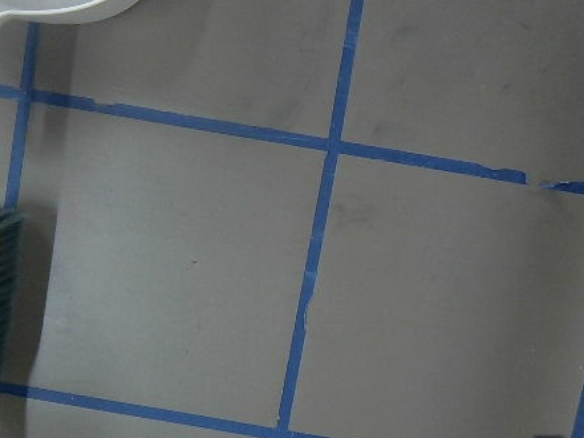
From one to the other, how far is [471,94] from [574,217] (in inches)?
4.95

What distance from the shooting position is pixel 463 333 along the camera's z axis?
1.604 feet

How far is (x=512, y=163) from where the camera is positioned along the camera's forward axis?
0.478m

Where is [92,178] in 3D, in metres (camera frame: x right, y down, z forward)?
(-0.157, -0.032, 0.486)

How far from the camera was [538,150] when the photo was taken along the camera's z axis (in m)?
0.476

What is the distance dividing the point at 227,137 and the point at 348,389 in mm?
224

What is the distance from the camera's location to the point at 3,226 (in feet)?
1.542

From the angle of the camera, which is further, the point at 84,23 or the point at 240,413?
the point at 240,413

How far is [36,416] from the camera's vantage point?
50.3 centimetres

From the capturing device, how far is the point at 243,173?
1.586 ft

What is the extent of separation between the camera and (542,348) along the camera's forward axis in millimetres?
488

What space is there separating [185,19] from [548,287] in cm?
35.4

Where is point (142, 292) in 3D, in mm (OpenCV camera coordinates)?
(-120, 59, 493)

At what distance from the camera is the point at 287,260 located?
1.601 ft

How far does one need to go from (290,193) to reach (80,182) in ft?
0.544

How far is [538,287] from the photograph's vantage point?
485 mm

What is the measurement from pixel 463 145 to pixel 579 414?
0.238 metres

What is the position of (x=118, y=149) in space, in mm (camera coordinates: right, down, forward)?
(-136, -55, 484)

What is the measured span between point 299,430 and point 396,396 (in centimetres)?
8.4
